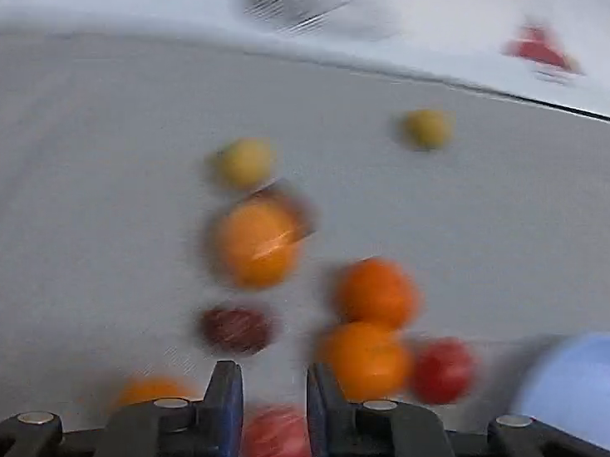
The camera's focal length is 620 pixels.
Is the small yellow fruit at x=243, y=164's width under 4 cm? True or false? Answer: true
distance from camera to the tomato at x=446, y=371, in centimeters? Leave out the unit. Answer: 27.8
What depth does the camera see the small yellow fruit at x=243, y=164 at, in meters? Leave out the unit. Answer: 0.315
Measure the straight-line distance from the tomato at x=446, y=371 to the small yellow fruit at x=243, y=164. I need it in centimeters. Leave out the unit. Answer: 14.4
